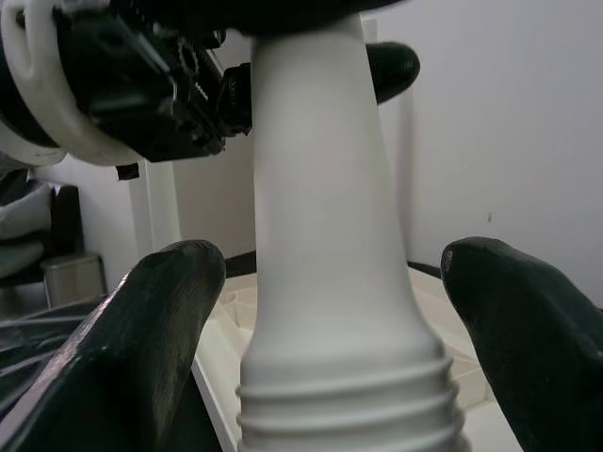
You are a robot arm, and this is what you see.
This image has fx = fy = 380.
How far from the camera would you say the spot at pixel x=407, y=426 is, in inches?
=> 2.7 in
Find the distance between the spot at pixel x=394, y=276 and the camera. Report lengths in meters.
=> 0.090 m
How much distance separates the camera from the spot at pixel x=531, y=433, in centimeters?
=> 6.7 cm
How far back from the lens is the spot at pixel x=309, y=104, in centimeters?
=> 10.1 cm
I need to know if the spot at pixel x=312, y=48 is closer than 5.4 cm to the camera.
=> nope
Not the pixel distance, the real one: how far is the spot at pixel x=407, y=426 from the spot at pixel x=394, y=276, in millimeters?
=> 32 mm
